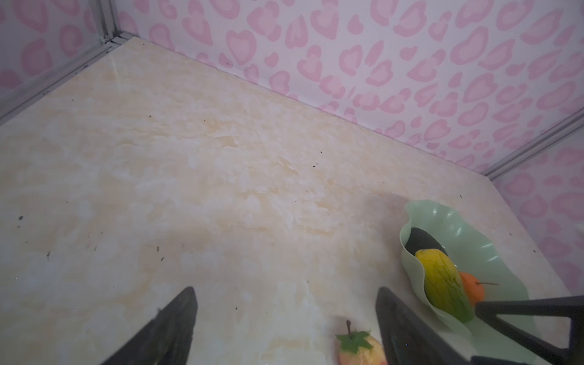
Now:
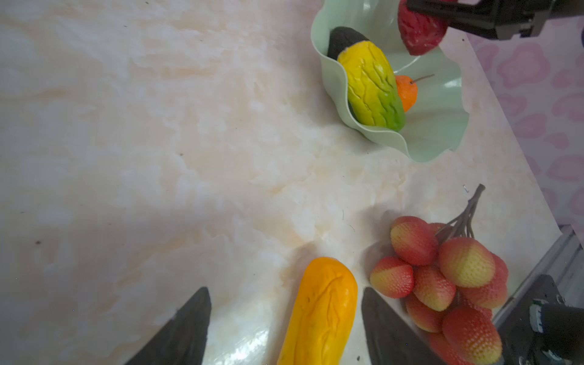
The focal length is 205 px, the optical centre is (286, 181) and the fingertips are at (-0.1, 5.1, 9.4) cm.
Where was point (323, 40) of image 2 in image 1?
[406, 237]
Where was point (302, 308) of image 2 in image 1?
out of view
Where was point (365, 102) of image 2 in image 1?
[436, 289]
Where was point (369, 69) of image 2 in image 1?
[440, 269]
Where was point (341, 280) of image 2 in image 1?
out of view
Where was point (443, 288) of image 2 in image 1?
out of view
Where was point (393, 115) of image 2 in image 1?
[460, 307]
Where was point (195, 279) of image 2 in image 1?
out of view
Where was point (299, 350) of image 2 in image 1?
out of view
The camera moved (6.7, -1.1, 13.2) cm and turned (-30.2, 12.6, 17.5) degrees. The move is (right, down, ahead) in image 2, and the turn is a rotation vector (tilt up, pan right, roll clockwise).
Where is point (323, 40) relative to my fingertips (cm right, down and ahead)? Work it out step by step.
Match in image 1: (406, 237)
Lens distortion: small, but non-square pixels can throw off triangulation
Depth by eye ≈ 21.4 cm
Right of the camera ≈ 4.0 cm
Down from the camera ≈ -13.8 cm
From the fingertips = (right, down, depth) - fingertips = (4.0, -13.8, 21.4) - (-0.1, 5.1, 9.4) = (4.1, -18.9, 12.0) cm
Is that point where the fingertips would close? no
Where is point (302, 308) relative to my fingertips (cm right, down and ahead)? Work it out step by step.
Match in image 1: out of view, so can't triangulate
Depth by eye ≈ 15.6 cm
Right of the camera ≈ 1.3 cm
Down from the camera ≈ 9.0 cm
From the fingertips = (right, down, depth) - fingertips = (1.3, 9.0, 15.6) - (-0.1, 5.1, 9.4) = (1.4, 3.9, 6.2) cm
Is that point where the fingertips would close? no
